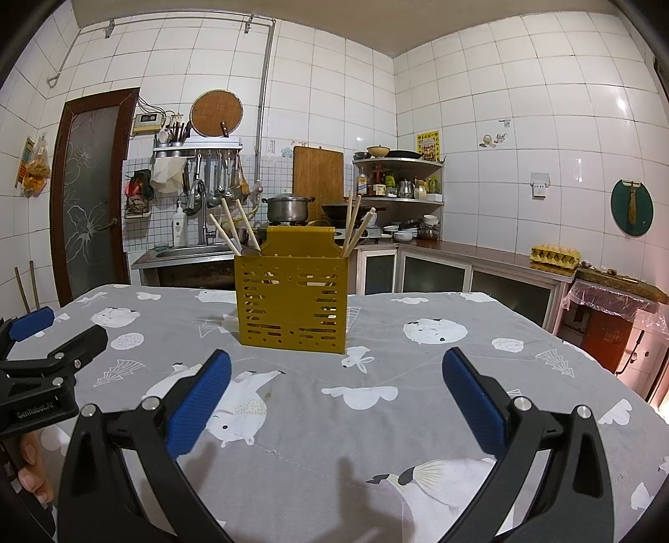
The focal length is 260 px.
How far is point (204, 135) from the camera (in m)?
1.349
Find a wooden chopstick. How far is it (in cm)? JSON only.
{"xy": [233, 247], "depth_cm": 32.0}
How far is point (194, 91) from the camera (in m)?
1.226
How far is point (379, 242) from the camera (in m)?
1.639
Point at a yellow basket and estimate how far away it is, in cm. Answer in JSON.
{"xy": [293, 289], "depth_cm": 32.7}
